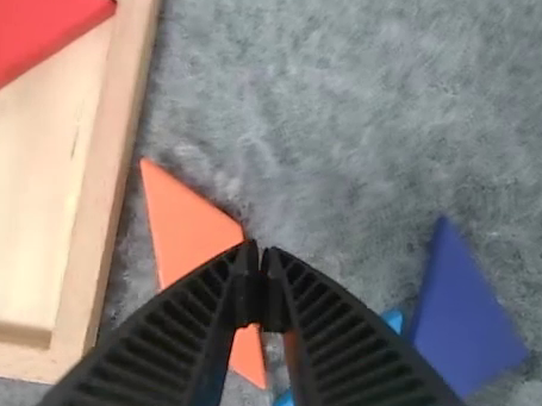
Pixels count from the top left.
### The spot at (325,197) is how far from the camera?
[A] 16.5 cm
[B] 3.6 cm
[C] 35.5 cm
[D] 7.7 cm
[A]

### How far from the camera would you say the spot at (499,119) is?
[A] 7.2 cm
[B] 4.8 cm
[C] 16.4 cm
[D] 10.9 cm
[C]

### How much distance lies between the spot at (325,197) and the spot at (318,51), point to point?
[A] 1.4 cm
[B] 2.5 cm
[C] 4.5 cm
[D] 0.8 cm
[C]

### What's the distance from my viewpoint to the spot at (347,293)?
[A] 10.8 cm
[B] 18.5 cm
[A]

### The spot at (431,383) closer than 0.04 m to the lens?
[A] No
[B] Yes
[A]

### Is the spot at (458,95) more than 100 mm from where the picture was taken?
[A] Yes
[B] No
[A]

